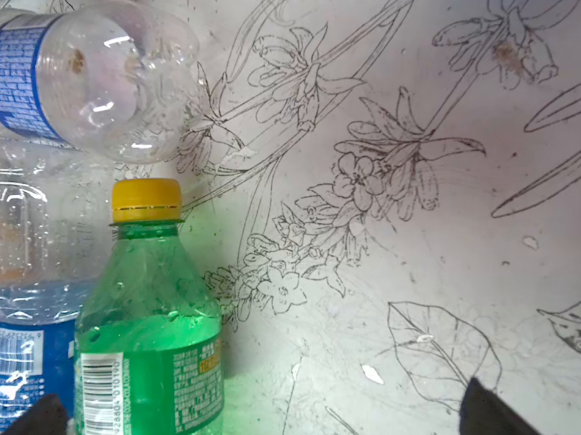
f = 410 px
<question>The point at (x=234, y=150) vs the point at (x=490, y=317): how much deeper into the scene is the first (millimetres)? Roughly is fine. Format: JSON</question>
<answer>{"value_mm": 35}</answer>
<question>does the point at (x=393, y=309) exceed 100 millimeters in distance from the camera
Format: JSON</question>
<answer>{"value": true}</answer>
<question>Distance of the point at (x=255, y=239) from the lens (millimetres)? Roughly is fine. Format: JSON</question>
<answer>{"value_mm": 191}</answer>
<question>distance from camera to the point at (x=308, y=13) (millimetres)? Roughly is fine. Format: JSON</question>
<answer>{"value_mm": 170}</answer>
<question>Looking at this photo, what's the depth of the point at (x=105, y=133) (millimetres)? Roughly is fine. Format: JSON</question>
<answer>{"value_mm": 167}</answer>
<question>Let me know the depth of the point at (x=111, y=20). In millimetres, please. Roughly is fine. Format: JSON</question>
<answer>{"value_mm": 163}</answer>
